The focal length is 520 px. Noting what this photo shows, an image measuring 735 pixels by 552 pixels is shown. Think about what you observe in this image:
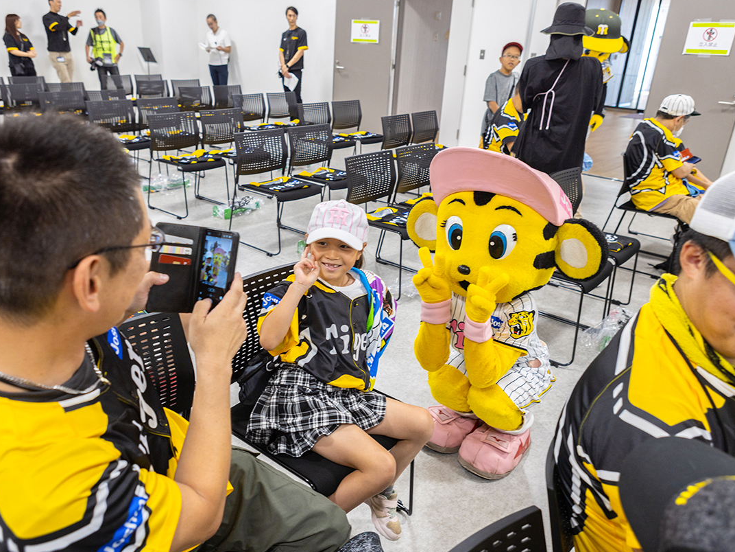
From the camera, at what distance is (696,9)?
629 cm

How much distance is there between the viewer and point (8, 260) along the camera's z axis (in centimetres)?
65

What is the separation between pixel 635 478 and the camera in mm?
496

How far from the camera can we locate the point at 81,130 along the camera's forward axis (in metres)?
0.71

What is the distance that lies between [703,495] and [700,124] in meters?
7.41

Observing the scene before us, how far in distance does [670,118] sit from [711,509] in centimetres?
436

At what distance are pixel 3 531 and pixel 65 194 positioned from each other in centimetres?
43

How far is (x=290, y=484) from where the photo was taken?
1.33 meters

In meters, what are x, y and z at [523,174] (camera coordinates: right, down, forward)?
(0.52, -0.34, 1.76)

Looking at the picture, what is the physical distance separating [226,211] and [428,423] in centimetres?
373

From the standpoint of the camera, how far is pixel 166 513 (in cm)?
78

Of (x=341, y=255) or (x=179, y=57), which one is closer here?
(x=341, y=255)

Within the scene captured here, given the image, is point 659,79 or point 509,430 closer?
point 509,430

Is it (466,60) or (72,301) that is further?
(466,60)

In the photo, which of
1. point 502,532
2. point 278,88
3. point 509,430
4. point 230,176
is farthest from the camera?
point 278,88

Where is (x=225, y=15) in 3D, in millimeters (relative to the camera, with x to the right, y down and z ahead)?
(-3008, -5517, 11064)

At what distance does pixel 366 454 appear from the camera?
59.8 inches

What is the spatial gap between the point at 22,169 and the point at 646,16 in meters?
15.8

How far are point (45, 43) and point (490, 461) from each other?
40.5ft

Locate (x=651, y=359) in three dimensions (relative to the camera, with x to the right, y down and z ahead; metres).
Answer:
(0.51, 0.15, 0.96)

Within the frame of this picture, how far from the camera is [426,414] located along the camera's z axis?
1.72 meters

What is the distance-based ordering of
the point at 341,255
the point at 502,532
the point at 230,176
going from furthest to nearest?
the point at 230,176, the point at 341,255, the point at 502,532

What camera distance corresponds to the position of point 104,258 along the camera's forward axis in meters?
0.72
